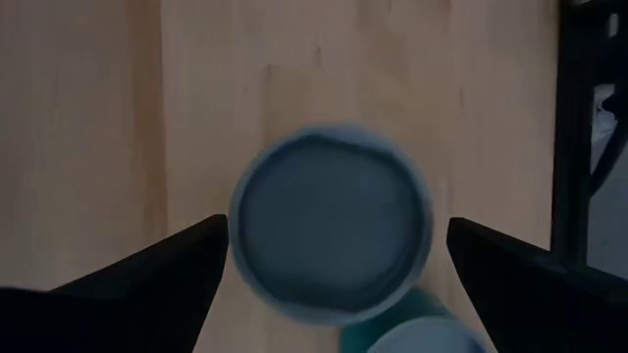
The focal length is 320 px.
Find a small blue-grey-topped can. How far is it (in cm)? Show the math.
Position in the image: (332, 235)
Endpoints: (269, 301), (394, 149)
Size in the image = √((394 − 269)² + (301 − 149)²) = 197 px
True size ≈ 6.6 cm
Depth = focal length × true size / size in the image = 320 × 6.6 / 197 = 10.7 cm
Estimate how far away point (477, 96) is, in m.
0.16
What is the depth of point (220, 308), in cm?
15.8
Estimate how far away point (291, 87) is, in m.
0.15
